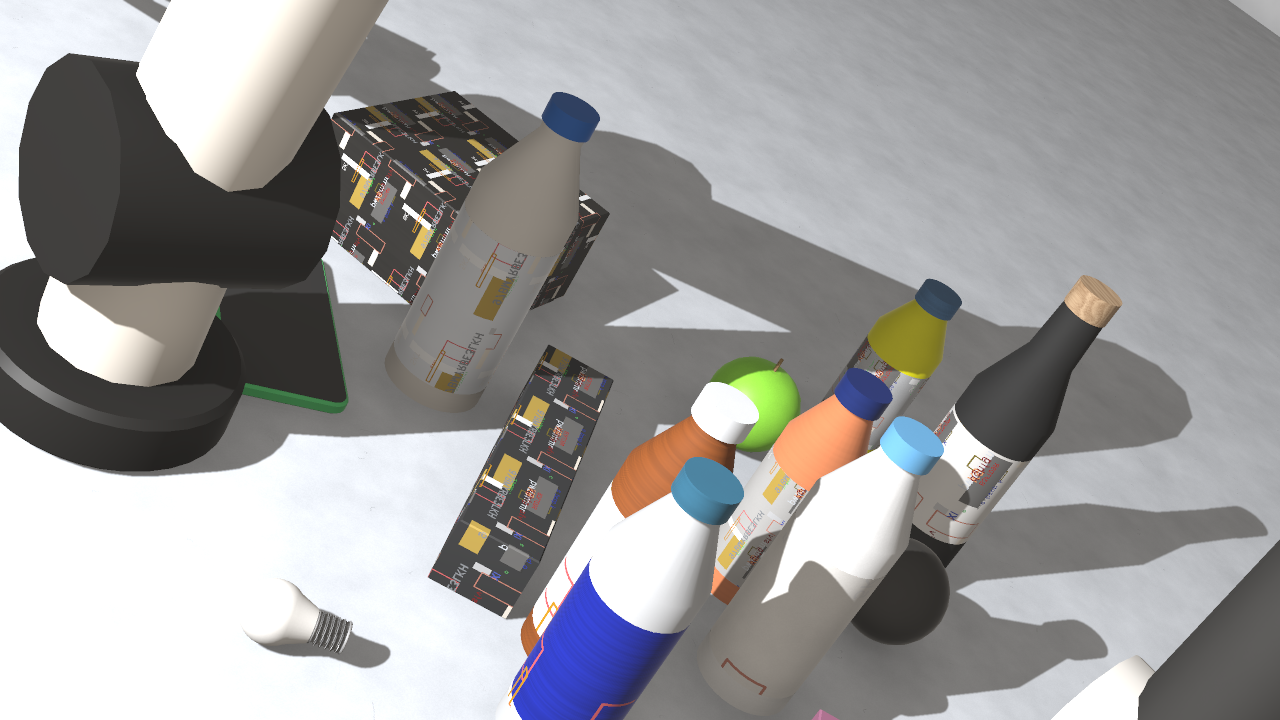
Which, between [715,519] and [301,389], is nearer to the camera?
[715,519]

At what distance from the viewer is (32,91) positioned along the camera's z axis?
3.379 ft

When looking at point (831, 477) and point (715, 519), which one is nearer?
point (715, 519)

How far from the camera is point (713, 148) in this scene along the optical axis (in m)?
1.51

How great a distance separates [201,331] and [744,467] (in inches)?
16.18

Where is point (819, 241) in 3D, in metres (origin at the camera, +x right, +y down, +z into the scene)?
(0.162, -0.107, 1.457)

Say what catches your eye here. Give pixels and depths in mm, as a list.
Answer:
- box (523, 484): 873 mm

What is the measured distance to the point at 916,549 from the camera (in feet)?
3.19

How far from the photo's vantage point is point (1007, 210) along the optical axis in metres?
1.78

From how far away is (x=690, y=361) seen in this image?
3.823ft

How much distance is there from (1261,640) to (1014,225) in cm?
112.9

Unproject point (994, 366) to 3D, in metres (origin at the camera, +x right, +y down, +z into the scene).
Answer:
(0.224, 0.004, 1.021)

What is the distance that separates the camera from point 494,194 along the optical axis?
0.90 m

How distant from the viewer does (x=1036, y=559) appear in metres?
1.18

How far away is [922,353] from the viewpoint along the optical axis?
111.2cm

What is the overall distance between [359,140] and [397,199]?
45 millimetres

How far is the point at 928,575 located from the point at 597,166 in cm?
53.1

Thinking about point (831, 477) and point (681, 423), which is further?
point (831, 477)
